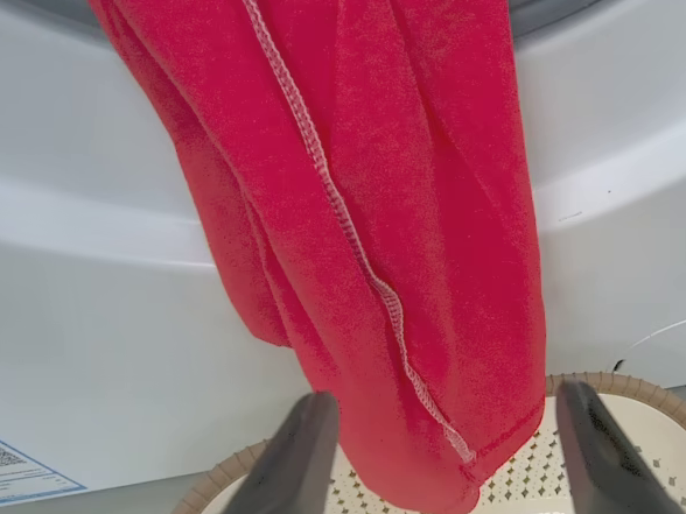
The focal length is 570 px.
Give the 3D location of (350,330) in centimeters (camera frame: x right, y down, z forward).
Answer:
(0.3, 2.4, 19.0)

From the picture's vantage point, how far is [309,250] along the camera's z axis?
17.8 centimetres

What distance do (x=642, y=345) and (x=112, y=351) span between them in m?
0.286

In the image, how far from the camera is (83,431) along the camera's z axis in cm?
32.5

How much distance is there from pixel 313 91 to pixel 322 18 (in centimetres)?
1.8

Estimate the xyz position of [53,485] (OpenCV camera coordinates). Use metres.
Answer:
(-0.176, 0.142, 0.382)

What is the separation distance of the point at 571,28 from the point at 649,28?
0.094 ft

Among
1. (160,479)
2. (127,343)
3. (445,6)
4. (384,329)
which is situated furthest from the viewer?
(160,479)

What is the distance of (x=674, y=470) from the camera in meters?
0.264

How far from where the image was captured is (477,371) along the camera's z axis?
203 mm

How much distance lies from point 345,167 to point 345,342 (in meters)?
0.058

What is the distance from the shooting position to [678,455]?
263 millimetres

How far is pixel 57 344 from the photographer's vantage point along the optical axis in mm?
257

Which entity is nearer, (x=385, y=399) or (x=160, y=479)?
(x=385, y=399)

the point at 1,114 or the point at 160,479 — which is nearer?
the point at 1,114

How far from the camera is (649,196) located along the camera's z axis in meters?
0.222

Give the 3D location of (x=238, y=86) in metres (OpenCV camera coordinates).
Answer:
(-0.026, -0.044, 0.162)

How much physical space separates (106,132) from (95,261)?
50 mm

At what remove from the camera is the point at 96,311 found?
24.3 centimetres

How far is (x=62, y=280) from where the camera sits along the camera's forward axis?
0.228 meters

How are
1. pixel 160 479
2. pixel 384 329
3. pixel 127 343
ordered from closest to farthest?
pixel 384 329
pixel 127 343
pixel 160 479

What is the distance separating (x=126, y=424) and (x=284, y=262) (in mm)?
193

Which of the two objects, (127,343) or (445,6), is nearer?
(445,6)
